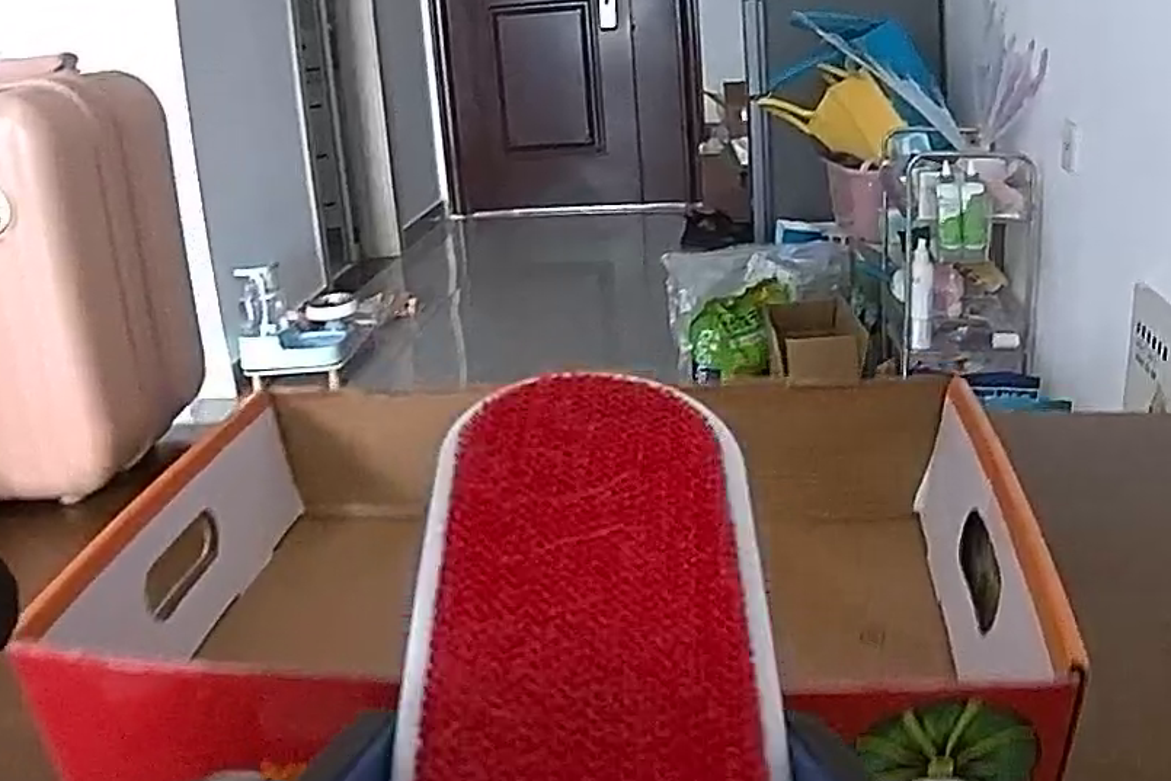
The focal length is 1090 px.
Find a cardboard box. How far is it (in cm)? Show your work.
Position in the image: (816, 339)
Edges: (768, 344), (866, 339)
Span in the image = √((866 − 768)² + (344 − 339)²) = 98 px
Actual span ≈ 20.7 cm
Depth = focal length × actual span ÷ span in the image = 1090 × 20.7 ÷ 98 = 230.2 cm
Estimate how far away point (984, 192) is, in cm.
181.7
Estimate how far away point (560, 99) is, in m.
4.60
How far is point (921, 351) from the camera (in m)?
2.01
